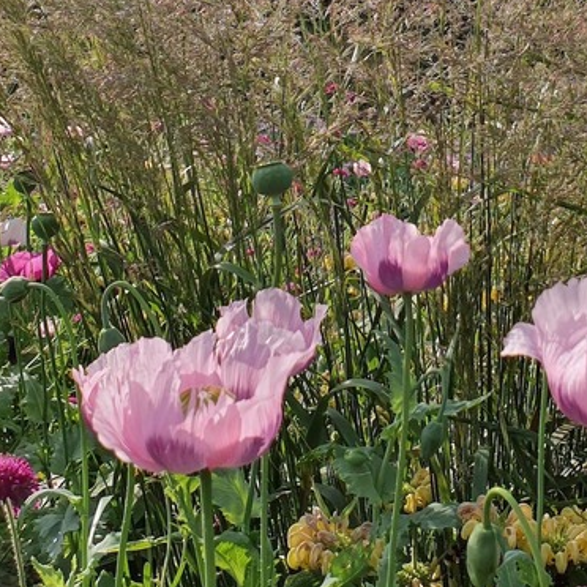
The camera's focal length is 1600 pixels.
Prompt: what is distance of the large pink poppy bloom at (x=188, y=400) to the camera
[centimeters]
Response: roughly 68.3 cm

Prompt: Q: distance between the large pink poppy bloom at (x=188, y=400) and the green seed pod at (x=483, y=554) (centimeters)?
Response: roughly 16.1 cm

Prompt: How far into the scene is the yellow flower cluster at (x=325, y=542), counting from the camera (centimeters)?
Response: roughly 98.8 cm

